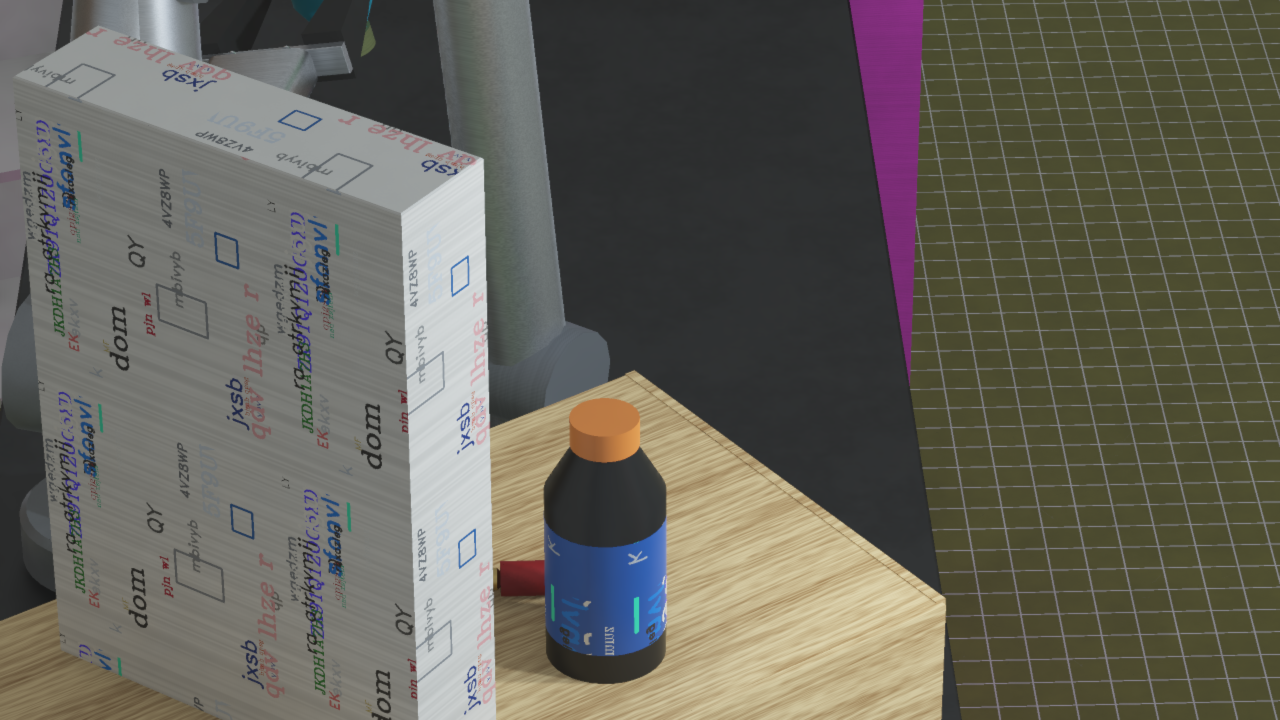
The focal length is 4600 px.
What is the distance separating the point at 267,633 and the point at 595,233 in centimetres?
99.5

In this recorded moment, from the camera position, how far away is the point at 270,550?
6.235 feet

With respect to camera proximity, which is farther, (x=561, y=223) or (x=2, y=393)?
(x=561, y=223)

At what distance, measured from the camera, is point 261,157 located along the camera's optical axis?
180.3 centimetres

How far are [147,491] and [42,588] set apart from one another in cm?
65.4

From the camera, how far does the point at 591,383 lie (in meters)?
2.552

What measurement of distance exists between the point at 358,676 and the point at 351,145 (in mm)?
235

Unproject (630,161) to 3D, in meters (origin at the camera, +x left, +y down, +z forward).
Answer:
(0.006, -0.128, 2.970)

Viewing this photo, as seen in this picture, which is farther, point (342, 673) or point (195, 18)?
point (195, 18)

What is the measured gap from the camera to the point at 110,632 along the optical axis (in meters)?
1.986

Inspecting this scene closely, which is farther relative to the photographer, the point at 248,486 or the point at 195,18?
the point at 195,18

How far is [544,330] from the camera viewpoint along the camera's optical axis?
2.514 m

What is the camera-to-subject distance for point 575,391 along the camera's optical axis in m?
2.540

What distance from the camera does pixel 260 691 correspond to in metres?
1.946

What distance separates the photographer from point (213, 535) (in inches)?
75.48

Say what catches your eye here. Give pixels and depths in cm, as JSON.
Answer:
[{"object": "box", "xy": [259, 390], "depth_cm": 185.9}]

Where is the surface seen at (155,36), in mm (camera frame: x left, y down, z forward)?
(259, -173, 2460)

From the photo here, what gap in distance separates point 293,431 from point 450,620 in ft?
0.345
